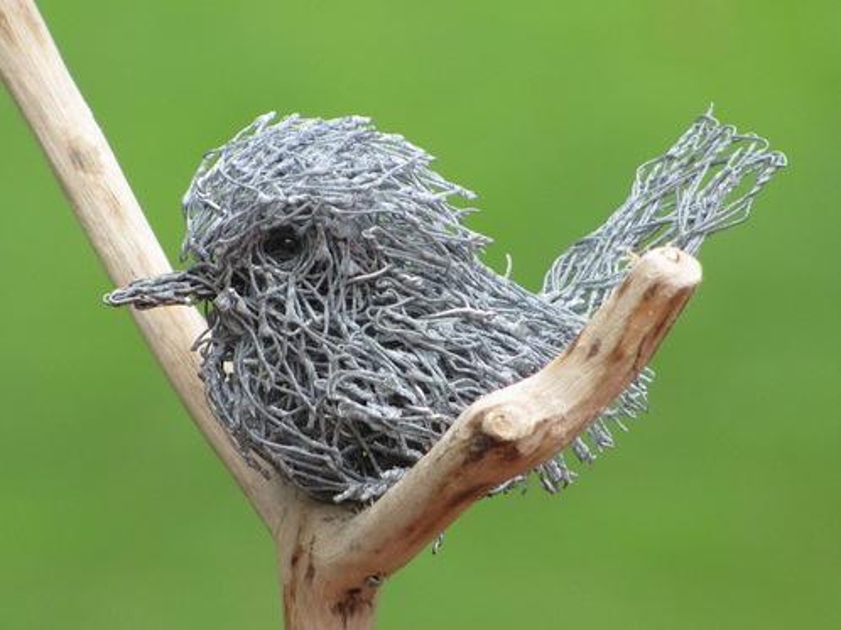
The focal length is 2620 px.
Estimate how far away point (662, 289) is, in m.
0.477
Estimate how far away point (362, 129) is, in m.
0.544
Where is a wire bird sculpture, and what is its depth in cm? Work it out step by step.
Pixel: (401, 291)
Endpoints: (107, 301), (781, 164)
Size in pixels = sqrt((781 - 107)**2 + (301 - 164)**2) = 688 px
Actual size ~ 14.0 cm
Distance from the camera = focal length * actual size / size in pixels = 2620 * 14.0 / 688 = 53.3 cm
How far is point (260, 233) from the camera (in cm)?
53.2
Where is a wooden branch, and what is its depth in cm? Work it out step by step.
Pixel: (517, 424)
Endpoints: (331, 573), (699, 266)
Size in pixels = sqrt((699 - 331)**2 + (573 - 266)**2) = 479 px
Actual size ~ 8.9 cm
Distance from the camera = focal length * actual size / size in pixels = 2620 * 8.9 / 479 = 48.7 cm
